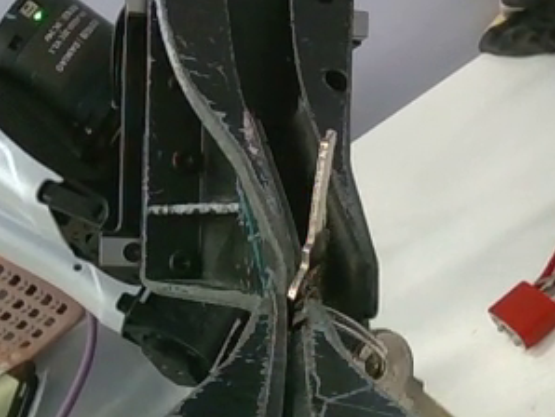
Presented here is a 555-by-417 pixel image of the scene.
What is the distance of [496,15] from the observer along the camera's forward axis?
2.325ft

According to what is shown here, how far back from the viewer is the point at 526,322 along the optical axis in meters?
0.424

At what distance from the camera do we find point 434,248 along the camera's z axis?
552mm

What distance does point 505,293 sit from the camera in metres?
0.474

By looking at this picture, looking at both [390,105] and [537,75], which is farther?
[390,105]

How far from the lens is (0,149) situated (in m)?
0.389

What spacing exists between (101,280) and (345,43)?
0.306 metres

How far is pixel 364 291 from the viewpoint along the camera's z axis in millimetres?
154

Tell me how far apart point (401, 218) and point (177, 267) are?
0.417 meters

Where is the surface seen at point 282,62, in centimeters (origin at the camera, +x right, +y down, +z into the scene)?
(0.2, -4.2, 21.2)

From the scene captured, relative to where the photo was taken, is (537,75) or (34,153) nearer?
(34,153)

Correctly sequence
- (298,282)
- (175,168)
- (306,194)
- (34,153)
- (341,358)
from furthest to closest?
(34,153), (175,168), (306,194), (298,282), (341,358)

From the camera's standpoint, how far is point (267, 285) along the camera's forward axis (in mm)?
160

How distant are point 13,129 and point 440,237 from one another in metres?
0.346

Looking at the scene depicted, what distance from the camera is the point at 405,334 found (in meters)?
0.515

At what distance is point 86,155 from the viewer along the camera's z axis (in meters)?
0.307

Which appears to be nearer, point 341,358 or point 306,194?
point 341,358

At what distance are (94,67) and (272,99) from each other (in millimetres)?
116

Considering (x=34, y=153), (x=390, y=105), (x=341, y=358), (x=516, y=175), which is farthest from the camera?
(x=390, y=105)

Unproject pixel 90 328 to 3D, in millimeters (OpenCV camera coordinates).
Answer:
(-211, 136, 824)

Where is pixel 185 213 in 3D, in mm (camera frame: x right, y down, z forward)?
(-26, 1, 208)

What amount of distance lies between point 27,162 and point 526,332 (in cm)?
29.6

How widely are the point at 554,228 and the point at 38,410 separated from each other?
0.608 m
